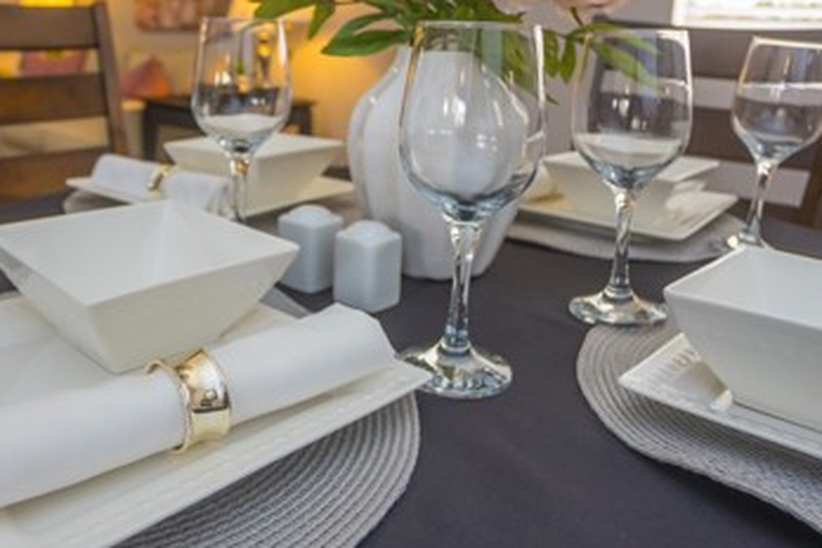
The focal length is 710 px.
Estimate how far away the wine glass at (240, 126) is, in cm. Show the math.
Endpoints: (240, 18), (240, 220)
Actual span ≈ 22.4 cm
Span in the image = 220 - 18 = 202 px
Depth = focal length · actual span / span in the image = 710 · 22.4 / 202 = 78.7 cm
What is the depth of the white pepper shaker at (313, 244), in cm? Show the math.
Endpoints: (309, 204), (309, 295)
Actual span ≈ 8.8 cm
Span in the image = 295 - 204 = 91 px
Depth = focal length · actual span / span in the image = 710 · 8.8 / 91 = 68.7 cm
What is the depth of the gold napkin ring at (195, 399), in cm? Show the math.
Endpoints: (181, 358), (207, 442)
Actual span ≈ 4.6 cm
Span in the image = √((207 - 181)² + (442 - 358)²) = 88 px
Depth = focal length · actual span / span in the image = 710 · 4.6 / 88 = 37.1 cm
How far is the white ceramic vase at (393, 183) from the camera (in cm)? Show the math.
Endpoints: (363, 95), (482, 273)
Actual span ≈ 22.3 cm
Span in the image = √((482 - 363)² + (273 - 95)²) = 214 px
Depth = focal length · actual span / span in the image = 710 · 22.3 / 214 = 74.0 cm
